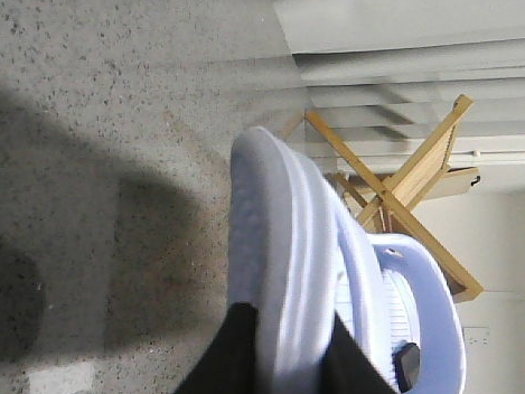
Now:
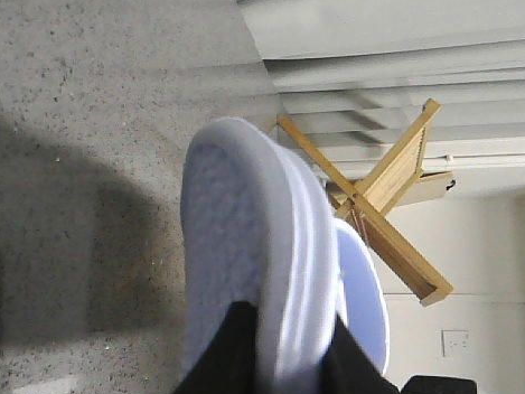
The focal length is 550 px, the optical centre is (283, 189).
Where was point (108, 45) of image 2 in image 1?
[153, 45]
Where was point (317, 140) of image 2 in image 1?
[344, 134]
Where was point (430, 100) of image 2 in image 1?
[462, 95]
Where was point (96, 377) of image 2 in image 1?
[141, 381]
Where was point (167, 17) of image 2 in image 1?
[206, 15]
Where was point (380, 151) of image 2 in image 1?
[406, 146]
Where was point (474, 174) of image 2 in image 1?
[499, 170]
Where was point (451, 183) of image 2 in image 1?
[476, 178]
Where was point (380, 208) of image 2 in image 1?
[406, 204]
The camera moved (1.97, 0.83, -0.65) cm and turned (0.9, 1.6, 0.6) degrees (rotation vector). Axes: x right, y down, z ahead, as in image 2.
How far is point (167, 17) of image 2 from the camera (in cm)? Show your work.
Same point in image 1: (206, 15)
Lens distortion: small
With the camera's turn undone = (206, 15) rotated by (-0.9, -1.6, -0.6) degrees = (189, 25)
Disparity in x = 189 - 167 = 22 px
Pixels from centre = 189 - 283 = -94 px
Depth = (focal length · move right - pixels from centre · move ahead) / disparity = (550 · 1.97 - (-94) · (-0.65)) / 22 = (1083.5 - 61.1) / 22 = 1022.4 / 22 = 46.5 cm
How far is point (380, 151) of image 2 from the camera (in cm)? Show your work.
Same point in image 1: (406, 146)
Lens distortion: small
With the camera's turn undone = (406, 146) rotated by (-0.9, -1.6, -0.6) degrees = (389, 154)
Disparity in x = 389 - 380 = 9 px, too small to triangulate
Depth ≈ 141.2 cm
